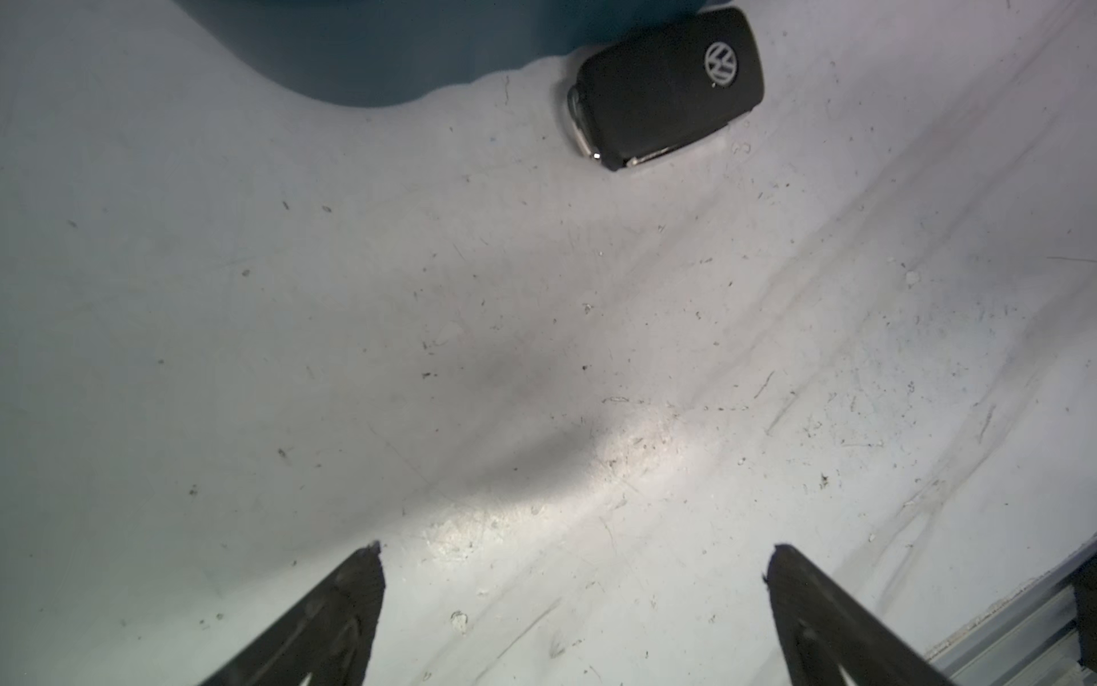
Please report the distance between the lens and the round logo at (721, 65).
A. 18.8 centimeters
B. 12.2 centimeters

B. 12.2 centimeters

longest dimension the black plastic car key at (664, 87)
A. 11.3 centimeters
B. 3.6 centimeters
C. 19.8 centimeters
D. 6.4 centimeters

D. 6.4 centimeters

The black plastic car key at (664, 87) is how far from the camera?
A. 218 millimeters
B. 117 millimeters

B. 117 millimeters

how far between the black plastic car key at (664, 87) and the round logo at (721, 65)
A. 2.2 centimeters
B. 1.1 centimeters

A. 2.2 centimeters

